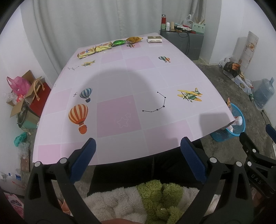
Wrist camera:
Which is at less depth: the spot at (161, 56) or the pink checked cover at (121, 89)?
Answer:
the pink checked cover at (121, 89)
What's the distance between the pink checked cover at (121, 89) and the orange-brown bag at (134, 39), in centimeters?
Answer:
34.5 centimeters
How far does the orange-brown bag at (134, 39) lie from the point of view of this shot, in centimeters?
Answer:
44.4 centimeters
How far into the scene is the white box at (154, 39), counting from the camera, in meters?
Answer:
0.445 meters
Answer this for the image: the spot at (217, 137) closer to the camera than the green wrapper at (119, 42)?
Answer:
no
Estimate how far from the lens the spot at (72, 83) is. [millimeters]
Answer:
308 millimeters
